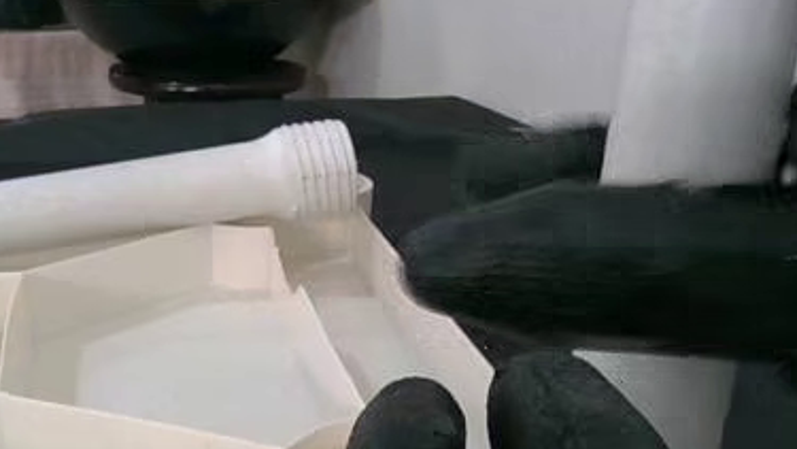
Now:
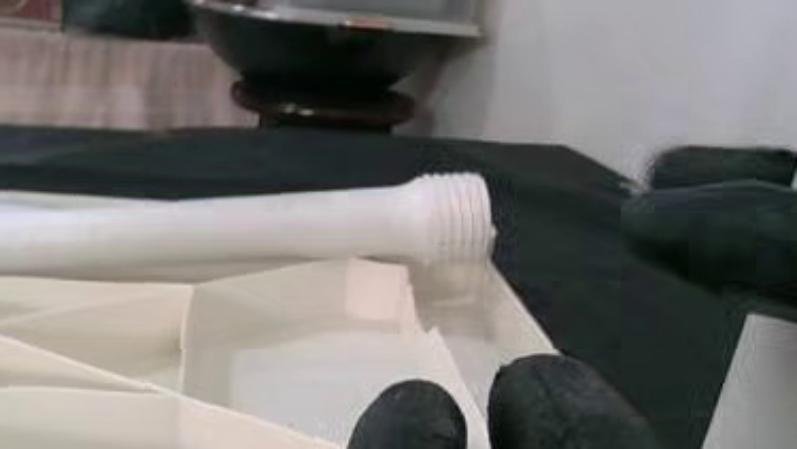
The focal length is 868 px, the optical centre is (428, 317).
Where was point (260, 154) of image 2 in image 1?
[121, 128]
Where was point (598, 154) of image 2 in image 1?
[490, 102]
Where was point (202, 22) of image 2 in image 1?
[68, 3]
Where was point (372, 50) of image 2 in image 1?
[251, 16]
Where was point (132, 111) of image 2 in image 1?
[9, 106]
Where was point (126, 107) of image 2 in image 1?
[1, 102]
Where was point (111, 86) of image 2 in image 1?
out of view
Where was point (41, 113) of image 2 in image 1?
out of view
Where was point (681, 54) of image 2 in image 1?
out of view
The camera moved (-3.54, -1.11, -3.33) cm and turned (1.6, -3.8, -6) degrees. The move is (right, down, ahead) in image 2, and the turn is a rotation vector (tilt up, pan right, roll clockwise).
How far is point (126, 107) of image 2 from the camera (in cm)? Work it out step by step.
In image 1: (1, 102)
Lens distortion: small
Corrected for the turn = (1, 102) rotated by (-1.6, 3.8, 6) degrees = (95, 94)
Parallax in x = 95 − 126 = -31 px
Pixels from centre = 95 − 428 = -333 px
Depth = (focal length × move right − pixels from centre × move ahead) / parallax = (868 × (-3.54) − (-333) × (-3.33)) / (-31) = (-3072.72 − 1108.89) / (-31) = -4181.61 / (-31) = 134.9 cm
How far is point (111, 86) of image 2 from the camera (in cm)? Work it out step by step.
In image 1: out of view, so can't triangulate
Depth ≈ 130.6 cm
